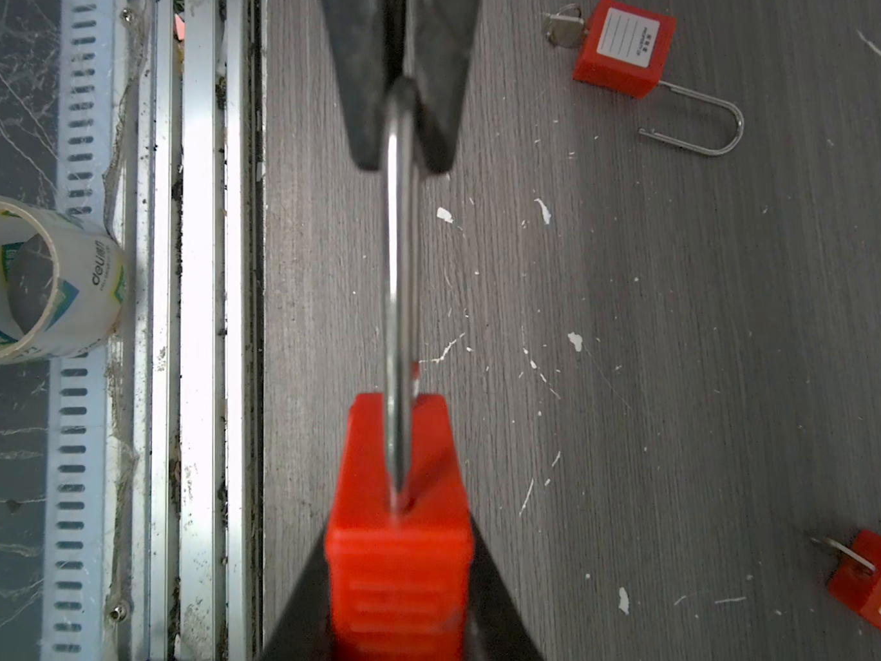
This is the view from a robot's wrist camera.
(1) To make the key at (564, 29) bump the tape roll at (15, 283) by a sideways shove, should the shove go leftward or rightward, as the camera sees it?
Solution: leftward
(2) If the picture were mirrored vertically, on which side of the tape roll at (15, 283) would the key at (564, 29) show up, left or right?
Solution: right
(3) If pixel rows were numbered from the bottom of the photo upward, which of the tape roll at (15, 283) or the key at (564, 29) would sit on a higher-numbered row?
Solution: the key
(4) With y measured downward from the top of the image, whose center has the lower y number, the key at (564, 29) or the tape roll at (15, 283)?
Solution: the key
